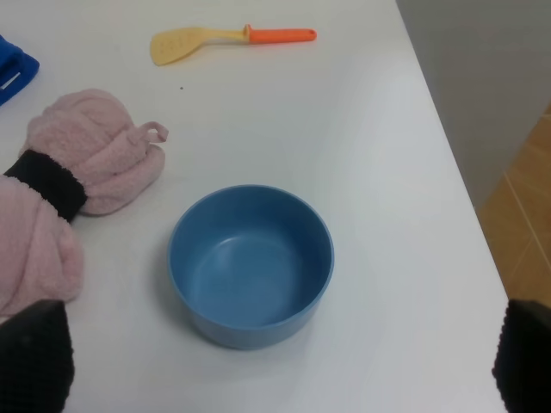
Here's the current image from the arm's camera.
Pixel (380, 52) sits 58.7 cm from the camera.
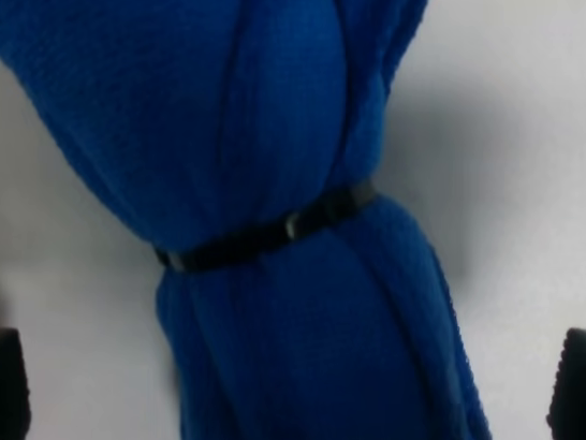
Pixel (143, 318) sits 14.4 cm from the camera.
